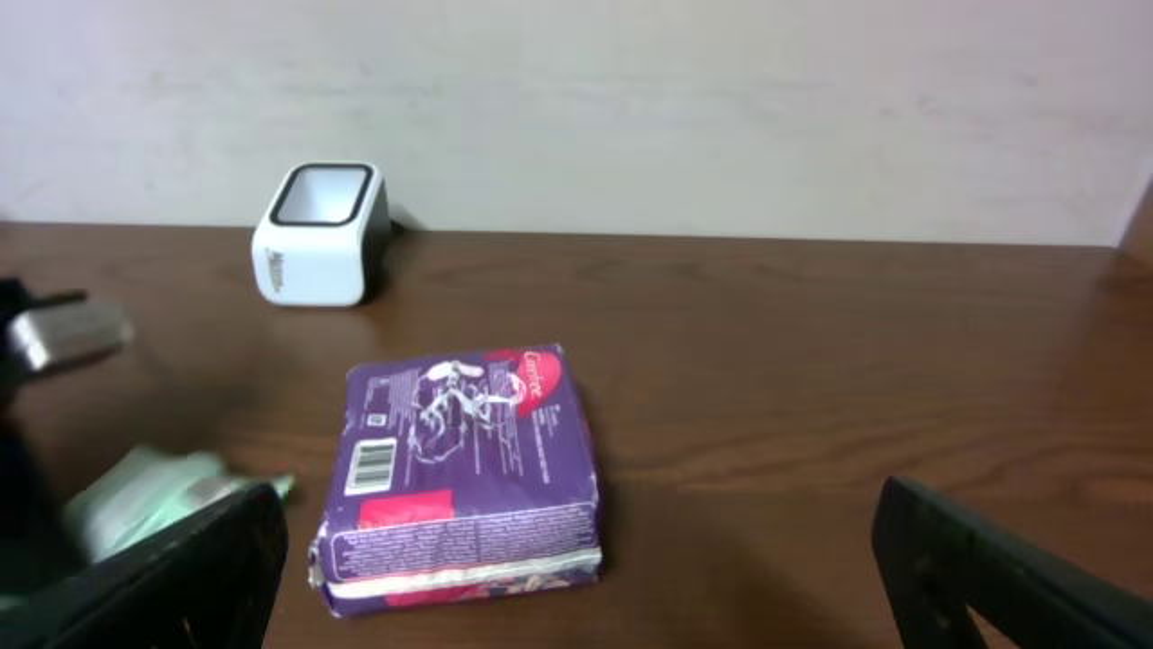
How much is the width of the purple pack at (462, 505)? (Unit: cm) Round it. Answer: 11 centimeters
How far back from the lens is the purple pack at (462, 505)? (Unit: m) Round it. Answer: 0.23 meters
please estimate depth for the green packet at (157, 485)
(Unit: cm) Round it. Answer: 27 centimeters
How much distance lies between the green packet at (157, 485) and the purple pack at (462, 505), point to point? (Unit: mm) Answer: 155 millimeters
